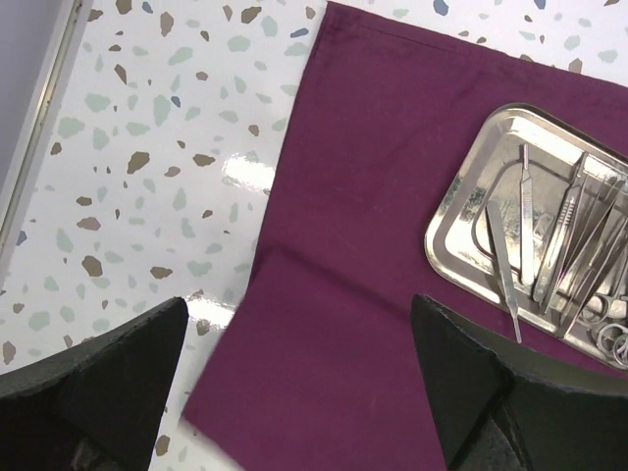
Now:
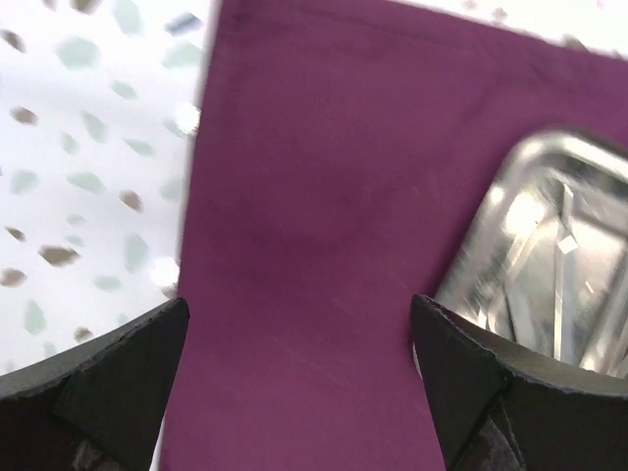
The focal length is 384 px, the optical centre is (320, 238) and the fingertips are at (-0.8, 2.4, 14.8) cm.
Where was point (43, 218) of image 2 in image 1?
[199, 135]
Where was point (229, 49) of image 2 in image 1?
[325, 46]
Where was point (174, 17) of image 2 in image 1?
[296, 30]
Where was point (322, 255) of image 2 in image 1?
[367, 176]
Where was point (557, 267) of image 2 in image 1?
[520, 195]
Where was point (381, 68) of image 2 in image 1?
[410, 64]
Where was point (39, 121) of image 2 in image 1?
[210, 79]
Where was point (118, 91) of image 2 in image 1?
[257, 66]
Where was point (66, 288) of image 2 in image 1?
[203, 182]
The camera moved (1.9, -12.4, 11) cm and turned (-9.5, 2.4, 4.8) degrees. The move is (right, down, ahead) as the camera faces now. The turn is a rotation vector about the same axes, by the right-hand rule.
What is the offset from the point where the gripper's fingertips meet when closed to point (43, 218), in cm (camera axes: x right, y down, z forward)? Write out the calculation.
In image 1: (199, 135)
Lens distortion: small
Corrected for the turn = (199, 135) rotated by (9.5, -2.4, -4.8) degrees = (162, 73)
Disparity in y = 73 - 218 = -145 px
Pixels from centre = 73 - 238 = -165 px
Depth = (focal length * move down - pixels from centre * move ahead) / disparity = (384 * (-12.4) - (-165) * 11) / (-145) = (-4761.6 - (-1815)) / (-145) = -2946.6 / (-145) = 20.3 cm
Right of the camera ≈ -14.9 cm
Down from the camera ≈ -1.1 cm
From the fingertips = (right, down, depth) - fingertips = (-14.9, -1.1, 20.3) - (-0.8, 2.4, 14.8) = (-14.1, -3.5, 5.5) cm
Between the fingers? no
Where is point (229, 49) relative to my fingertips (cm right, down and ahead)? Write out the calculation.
In image 1: (325, 46)
Lens distortion: small
Corrected for the turn = (325, 46) rotated by (9.5, -2.4, -4.8) degrees = (288, -41)
Disparity in y = -41 - 49 = -90 px
Pixels from centre = -41 - 238 = -279 px
Depth = (focal length * move down - pixels from centre * move ahead) / disparity = (384 * (-12.4) - (-279) * 11) / (-90) = (-4761.6 - (-3069)) / (-90) = -1692.6 / (-90) = 18.8 cm
Right of the camera ≈ -4.5 cm
Down from the camera ≈ -9.4 cm
From the fingertips = (right, down, depth) - fingertips = (-4.5, -9.4, 18.8) - (-0.8, 2.4, 14.8) = (-3.7, -11.8, 4.0) cm
Between the fingers? no
